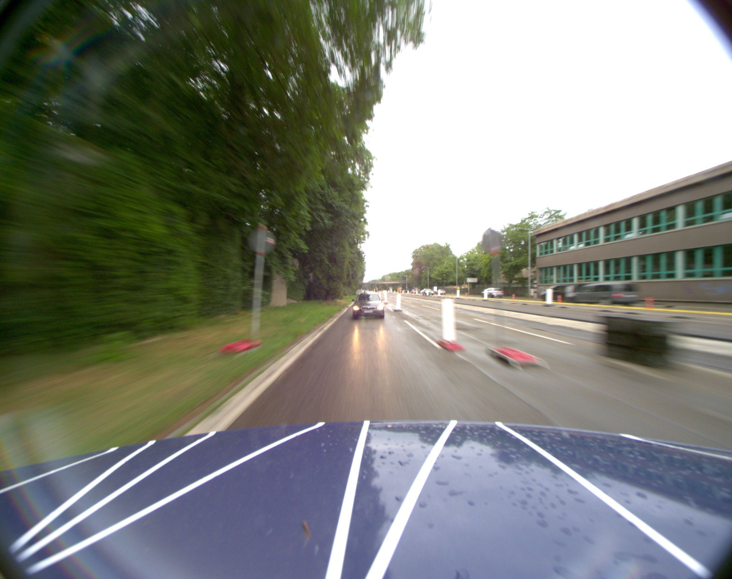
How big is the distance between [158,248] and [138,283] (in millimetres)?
890

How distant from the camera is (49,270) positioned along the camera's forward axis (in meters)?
4.69

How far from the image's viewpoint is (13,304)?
174 inches

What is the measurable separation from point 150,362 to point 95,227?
2890 mm

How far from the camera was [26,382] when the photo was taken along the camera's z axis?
3.60m

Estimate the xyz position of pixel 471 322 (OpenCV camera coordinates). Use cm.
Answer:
(525, 153, 1299)

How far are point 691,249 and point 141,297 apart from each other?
35.6 metres

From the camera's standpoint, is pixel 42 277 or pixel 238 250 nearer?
pixel 42 277

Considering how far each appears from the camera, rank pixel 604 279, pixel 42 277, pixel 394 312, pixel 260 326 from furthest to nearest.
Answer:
pixel 604 279
pixel 394 312
pixel 260 326
pixel 42 277

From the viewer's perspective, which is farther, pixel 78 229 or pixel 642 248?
pixel 642 248

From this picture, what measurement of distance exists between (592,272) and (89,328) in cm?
4132

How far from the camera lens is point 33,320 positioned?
4.45 meters

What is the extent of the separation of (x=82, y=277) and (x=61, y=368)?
1.84m

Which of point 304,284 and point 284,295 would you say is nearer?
point 284,295

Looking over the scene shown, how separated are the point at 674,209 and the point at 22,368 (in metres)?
38.7

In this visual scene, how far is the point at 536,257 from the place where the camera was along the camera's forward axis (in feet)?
137

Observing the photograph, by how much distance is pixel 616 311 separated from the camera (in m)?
16.2

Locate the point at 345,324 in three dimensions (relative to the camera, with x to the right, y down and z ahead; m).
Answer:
(-1.07, 1.59, 12.62)

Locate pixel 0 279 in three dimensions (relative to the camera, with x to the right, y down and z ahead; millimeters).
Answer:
(-6065, -209, 4252)

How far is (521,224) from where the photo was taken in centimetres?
4233

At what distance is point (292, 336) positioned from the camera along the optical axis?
7731 millimetres

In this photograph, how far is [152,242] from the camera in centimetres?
568

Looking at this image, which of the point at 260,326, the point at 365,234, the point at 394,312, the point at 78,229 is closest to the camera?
the point at 78,229
